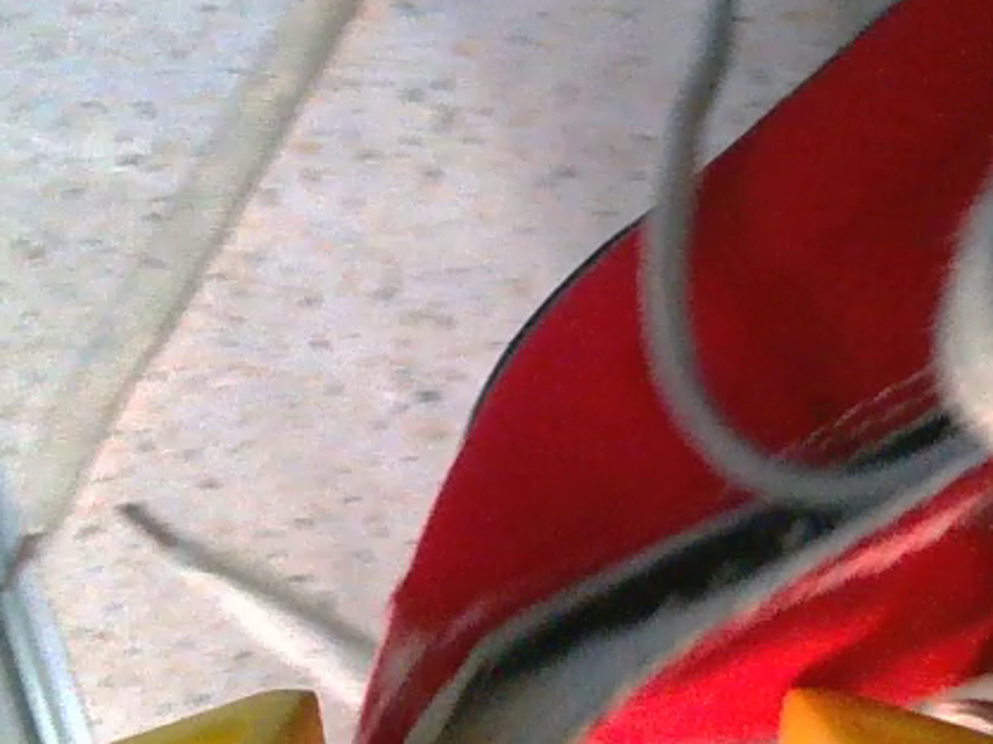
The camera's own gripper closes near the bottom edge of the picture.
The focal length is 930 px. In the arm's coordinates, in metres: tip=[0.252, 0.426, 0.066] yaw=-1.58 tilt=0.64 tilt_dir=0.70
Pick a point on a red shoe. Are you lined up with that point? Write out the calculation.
Red shoe: at (604, 590)
Spot straight below the gripper: (549, 737)
Error right in the image: about 0.009 m
Error up in the image: about 0.016 m
Image right, in the arm's axes = (cos(yaw), sin(yaw)) = (cos(-1.58), sin(-1.58)) = (-0.009, -1.000)
Image up, in the arm's axes = (-sin(yaw), cos(yaw)) = (1.000, -0.009)
Move = error right * image right + error up * image up = 0.009 * (-0.009, -1.000) + 0.016 * (1.000, -0.009) = (0.016, -0.009) m
New position = tip + move = (0.252, 0.426) + (0.016, -0.009) = (0.268, 0.417) m
Length of the move = sqrt(0.016^2 + (-0.009)^2) = 0.018 m
Lined up (within 0.02 m)? 0.018 < 0.02, so yes
